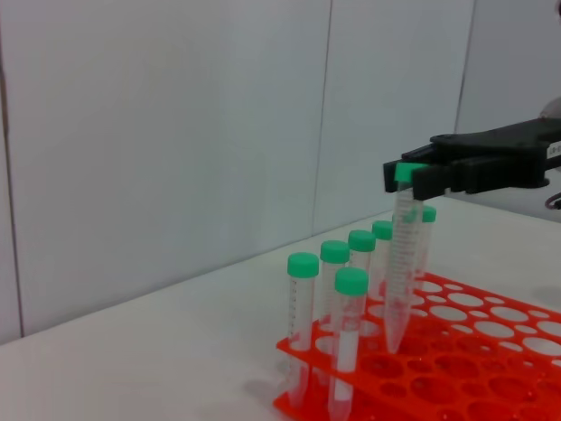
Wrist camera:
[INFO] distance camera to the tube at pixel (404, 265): 37 cm
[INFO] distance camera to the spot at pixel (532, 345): 46 cm
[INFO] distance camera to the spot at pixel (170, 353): 45 cm
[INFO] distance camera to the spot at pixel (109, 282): 52 cm
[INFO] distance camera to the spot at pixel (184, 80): 53 cm
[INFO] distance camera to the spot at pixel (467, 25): 91 cm
